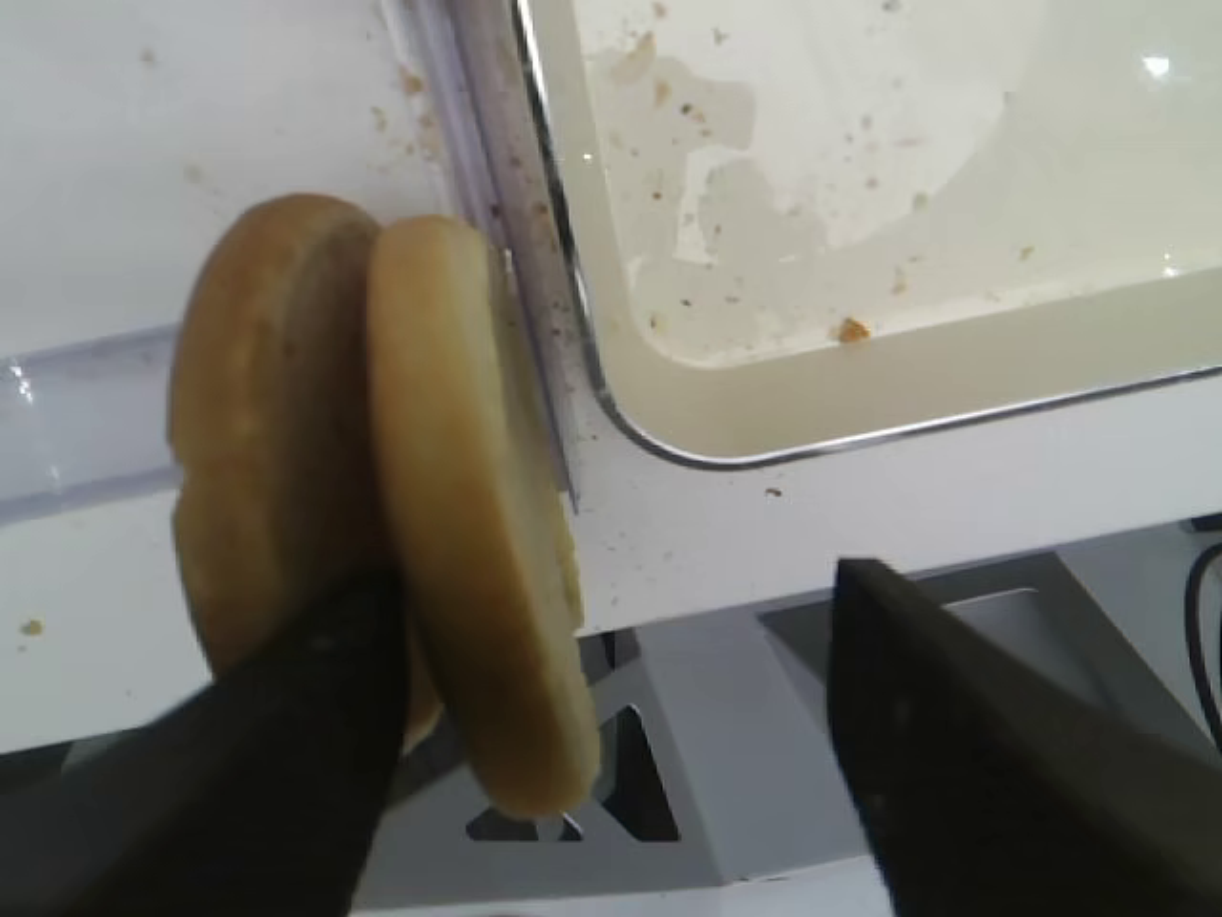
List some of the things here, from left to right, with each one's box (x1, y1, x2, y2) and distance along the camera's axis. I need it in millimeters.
- clear plastic strip: [0, 327, 179, 525], 194 mm
- clear plastic strip: [384, 0, 579, 508], 166 mm
- beige tray: [516, 0, 1222, 466], 187 mm

